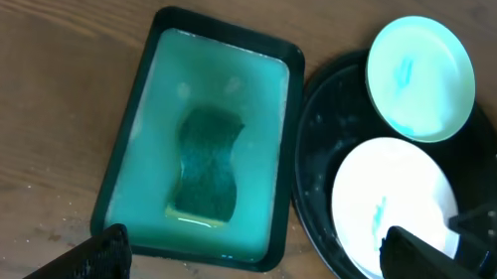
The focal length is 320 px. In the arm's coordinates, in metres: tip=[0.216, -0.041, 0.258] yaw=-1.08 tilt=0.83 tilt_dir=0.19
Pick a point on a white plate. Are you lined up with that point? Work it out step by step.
White plate: pixel (392, 192)
Going straight down, the gripper lands at: (176, 238)
Gap right in the picture: about 0.271 m
Gap up in the picture: about 0.059 m
Picture right, in the arm's axes = (cos(yaw), sin(yaw)) = (cos(-1.08), sin(-1.08)) = (0.471, -0.882)
Picture up, in the arm's axes = (-sin(yaw), cos(yaw)) = (0.882, 0.471)
Move = gap right * picture right + gap up * picture up = 0.271 * (0.471, -0.882) + 0.059 * (0.882, 0.471) = (0.180, -0.211) m
Goal = tip + move = (0.216, -0.041) + (0.180, -0.211) = (0.396, -0.252) m
Length of the move = sqrt(0.180^2 + (-0.211)^2) = 0.277 m
Lined up (within 0.02 m)? 0.277 >= 0.02, so no
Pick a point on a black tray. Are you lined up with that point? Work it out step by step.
Black tray: pixel (341, 122)
Going straight down, the gripper lands at: (176, 238)
Gap right in the picture: about 0.203 m
Gap up in the picture: about 0.149 m
Picture right, in the arm's axes = (cos(yaw), sin(yaw)) = (cos(-1.08), sin(-1.08)) = (0.471, -0.882)
Picture up, in the arm's axes = (-sin(yaw), cos(yaw)) = (0.882, 0.471)
Move = gap right * picture right + gap up * picture up = 0.203 * (0.471, -0.882) + 0.149 * (0.882, 0.471) = (0.227, -0.109) m
Goal = tip + move = (0.216, -0.041) + (0.227, -0.109) = (0.443, -0.150) m
Length of the move = sqrt(0.227^2 + (-0.109)^2) = 0.252 m
Lined up (within 0.02 m)? 0.252 >= 0.02, so no
